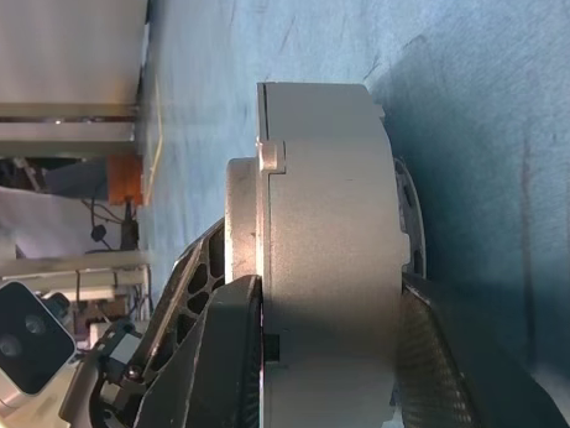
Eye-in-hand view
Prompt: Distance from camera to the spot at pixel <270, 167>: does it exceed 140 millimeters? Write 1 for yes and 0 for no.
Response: 0

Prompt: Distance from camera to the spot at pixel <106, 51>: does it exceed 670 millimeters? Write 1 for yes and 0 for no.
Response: 1

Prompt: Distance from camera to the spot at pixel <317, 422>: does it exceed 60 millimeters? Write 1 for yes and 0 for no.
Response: 1

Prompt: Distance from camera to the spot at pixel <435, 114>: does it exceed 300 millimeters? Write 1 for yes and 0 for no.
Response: 0

